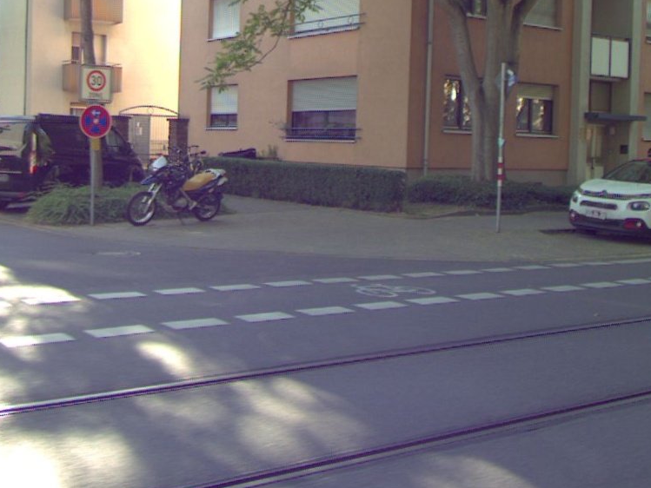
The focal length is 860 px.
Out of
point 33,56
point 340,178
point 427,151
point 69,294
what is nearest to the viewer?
point 69,294

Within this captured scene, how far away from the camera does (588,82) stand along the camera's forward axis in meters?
27.9

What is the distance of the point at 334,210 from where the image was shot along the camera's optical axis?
17787 millimetres

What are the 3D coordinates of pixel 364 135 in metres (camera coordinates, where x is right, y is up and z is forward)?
(0.95, 2.70, 22.55)

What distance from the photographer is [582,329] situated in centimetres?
770

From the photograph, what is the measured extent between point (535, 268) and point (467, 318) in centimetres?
384

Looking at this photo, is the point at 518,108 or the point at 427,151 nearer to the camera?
the point at 427,151

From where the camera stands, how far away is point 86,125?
599 inches

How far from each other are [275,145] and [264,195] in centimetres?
461

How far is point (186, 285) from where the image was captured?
8.58m

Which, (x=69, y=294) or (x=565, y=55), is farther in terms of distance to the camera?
(x=565, y=55)

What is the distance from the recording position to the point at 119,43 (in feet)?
115

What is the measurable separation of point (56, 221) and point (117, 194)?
5.24 feet

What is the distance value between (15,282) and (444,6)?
44.5 feet

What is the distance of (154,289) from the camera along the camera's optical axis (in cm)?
838

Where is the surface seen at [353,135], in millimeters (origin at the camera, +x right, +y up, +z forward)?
(676, 2748, 22846)

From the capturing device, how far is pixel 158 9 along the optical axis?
1421 inches

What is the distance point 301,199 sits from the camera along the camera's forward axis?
20150mm

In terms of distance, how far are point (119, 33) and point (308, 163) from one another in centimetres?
1851

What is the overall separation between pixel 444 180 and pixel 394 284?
411 inches

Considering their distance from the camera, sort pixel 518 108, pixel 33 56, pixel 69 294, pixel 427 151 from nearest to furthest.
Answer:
pixel 69 294
pixel 427 151
pixel 518 108
pixel 33 56

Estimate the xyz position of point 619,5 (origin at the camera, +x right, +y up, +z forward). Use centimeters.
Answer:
(859, 688, 2694)

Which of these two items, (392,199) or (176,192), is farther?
(392,199)
